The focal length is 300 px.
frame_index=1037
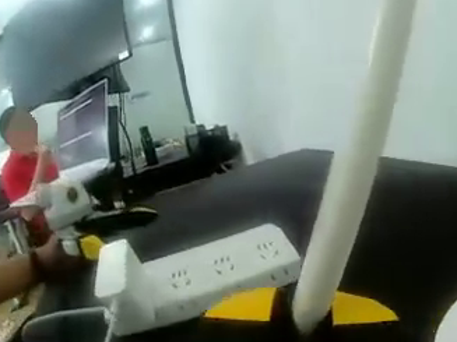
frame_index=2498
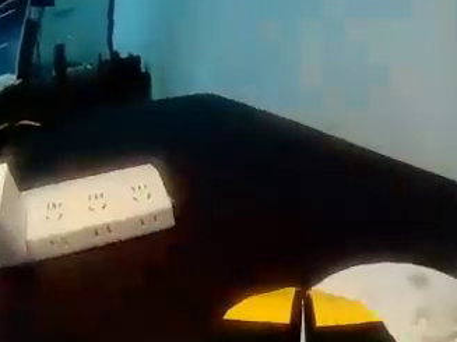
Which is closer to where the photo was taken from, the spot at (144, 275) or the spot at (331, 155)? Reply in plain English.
The spot at (144, 275) is closer to the camera.
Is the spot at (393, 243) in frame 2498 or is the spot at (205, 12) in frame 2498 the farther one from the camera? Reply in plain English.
It would be the spot at (205, 12) in frame 2498.
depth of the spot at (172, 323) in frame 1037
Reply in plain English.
0.25 meters from the camera.
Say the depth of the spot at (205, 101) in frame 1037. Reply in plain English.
Maybe 2.13 meters.
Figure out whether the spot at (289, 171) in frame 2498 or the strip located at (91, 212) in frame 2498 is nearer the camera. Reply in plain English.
The strip located at (91, 212) in frame 2498 is nearer the lens.
